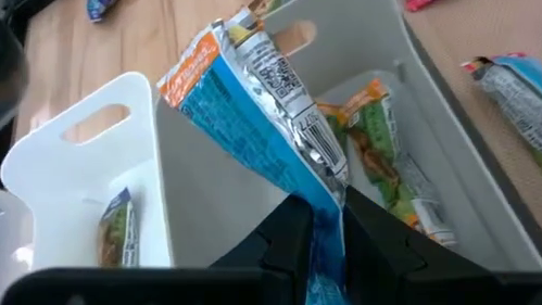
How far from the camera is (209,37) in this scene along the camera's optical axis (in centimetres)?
9.1

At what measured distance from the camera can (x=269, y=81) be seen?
0.091m

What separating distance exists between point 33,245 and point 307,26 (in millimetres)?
233

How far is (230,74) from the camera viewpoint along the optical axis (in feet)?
0.287

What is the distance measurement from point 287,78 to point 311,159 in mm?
23

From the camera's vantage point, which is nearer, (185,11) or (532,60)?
(532,60)

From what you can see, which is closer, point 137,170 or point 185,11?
point 137,170

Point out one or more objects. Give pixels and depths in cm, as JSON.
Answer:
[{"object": "wrapper", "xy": [317, 204], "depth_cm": 9.1}, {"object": "dark bar", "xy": [112, 227], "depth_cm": 27.6}]

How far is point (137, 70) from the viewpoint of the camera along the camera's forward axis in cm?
35.3

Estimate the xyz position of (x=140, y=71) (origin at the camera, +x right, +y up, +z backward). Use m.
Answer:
(-0.127, 0.080, -0.350)

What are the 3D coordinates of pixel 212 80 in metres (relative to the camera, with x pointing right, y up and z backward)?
(-0.015, 0.018, -0.090)

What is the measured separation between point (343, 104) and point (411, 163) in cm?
5.8

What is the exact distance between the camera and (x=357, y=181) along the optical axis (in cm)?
20.7

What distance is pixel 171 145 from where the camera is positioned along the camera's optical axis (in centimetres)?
19.4

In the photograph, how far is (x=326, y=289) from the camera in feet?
0.316

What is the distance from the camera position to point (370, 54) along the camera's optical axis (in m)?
0.205

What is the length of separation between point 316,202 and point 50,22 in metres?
0.521

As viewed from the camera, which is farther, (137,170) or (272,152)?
(137,170)
